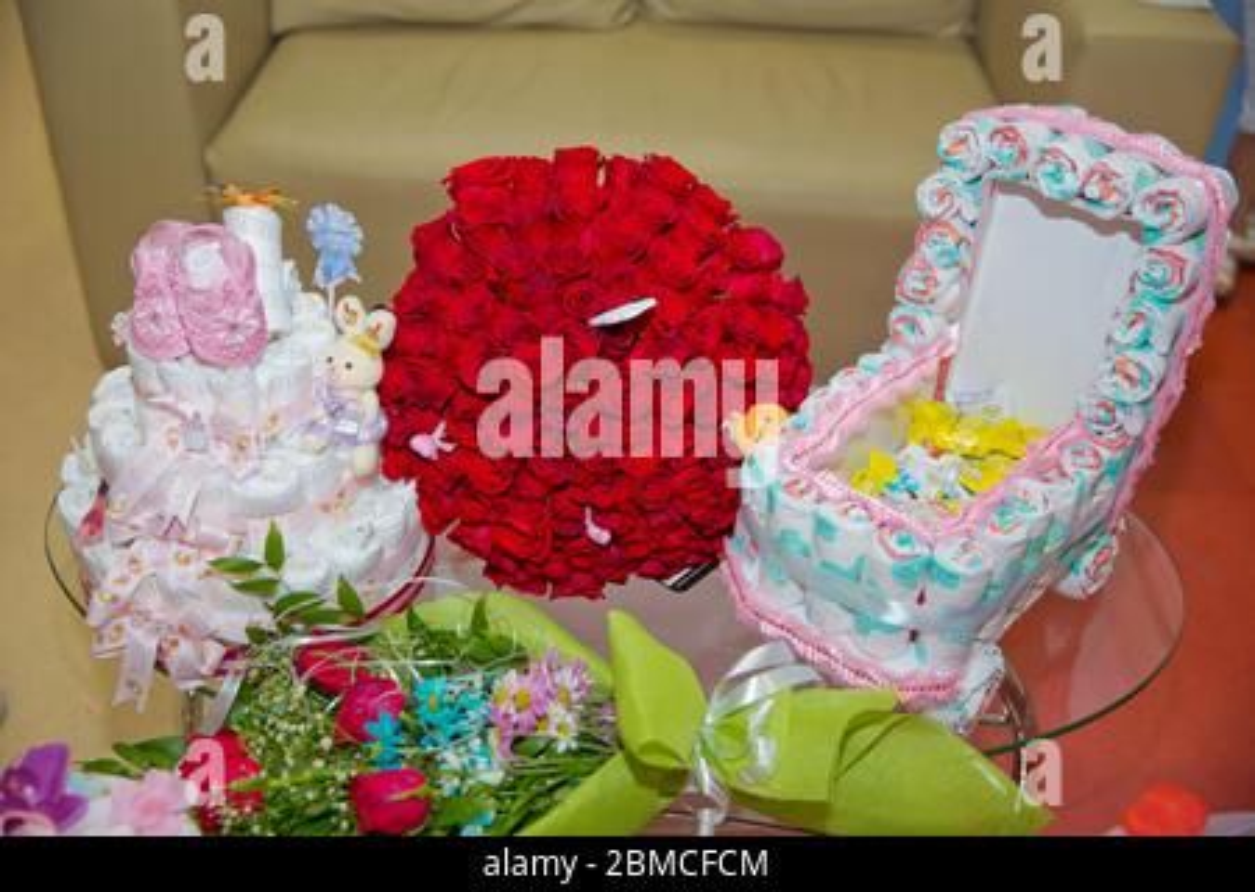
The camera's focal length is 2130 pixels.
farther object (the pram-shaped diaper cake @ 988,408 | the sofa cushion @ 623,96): sofa cushion
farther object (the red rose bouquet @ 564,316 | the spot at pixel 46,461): spot at pixel 46,461
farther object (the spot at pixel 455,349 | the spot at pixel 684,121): spot at pixel 684,121
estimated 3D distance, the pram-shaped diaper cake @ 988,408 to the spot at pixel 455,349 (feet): 1.7
